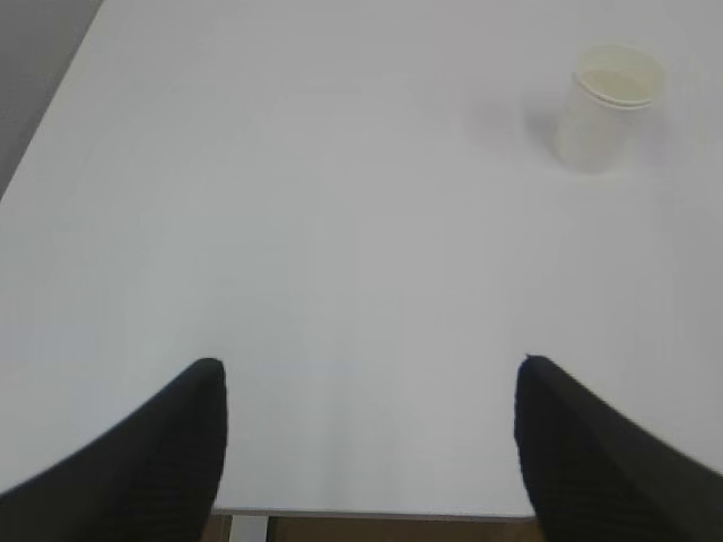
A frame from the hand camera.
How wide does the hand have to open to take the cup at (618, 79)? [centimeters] Roughly 5.8 cm
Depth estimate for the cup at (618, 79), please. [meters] Roughly 0.448 m
